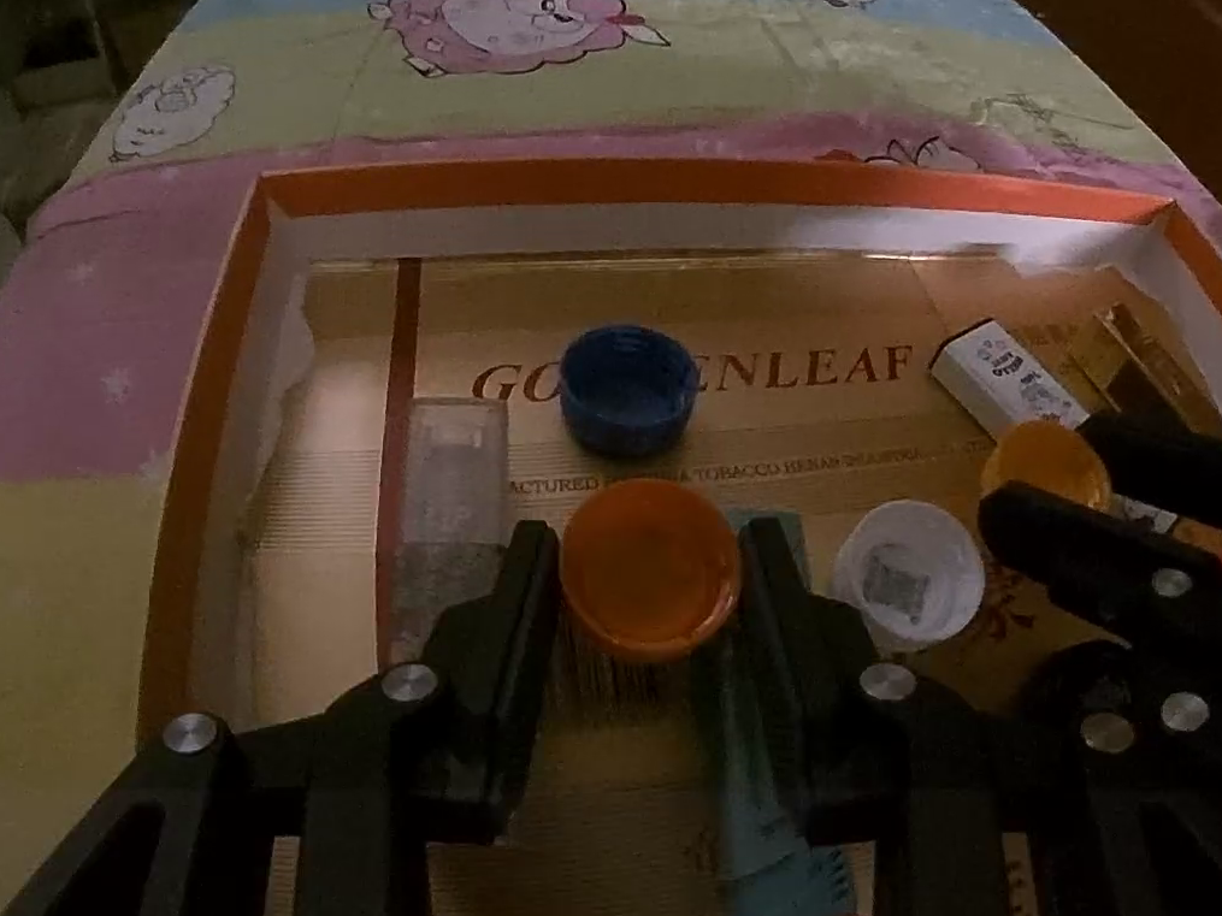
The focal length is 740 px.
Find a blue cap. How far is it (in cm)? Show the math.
Position in the image: (631, 389)
Opposite edges: (620, 462), (634, 325)
Span in pixels = √((634 − 620)² + (462 − 325)²) = 138 px
Physical span ≈ 3.2 cm
Distance from the camera = focal length × physical span ÷ span in pixels = 740 × 3.2 ÷ 138 = 17.2 cm
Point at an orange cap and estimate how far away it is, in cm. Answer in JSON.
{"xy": [651, 566], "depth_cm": 11.4}
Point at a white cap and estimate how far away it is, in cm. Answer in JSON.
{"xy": [908, 575], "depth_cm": 13.7}
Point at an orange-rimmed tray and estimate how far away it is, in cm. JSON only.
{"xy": [228, 353], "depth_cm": 13.9}
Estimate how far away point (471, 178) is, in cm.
17.7
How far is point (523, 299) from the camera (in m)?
0.188
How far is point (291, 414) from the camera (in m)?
0.156
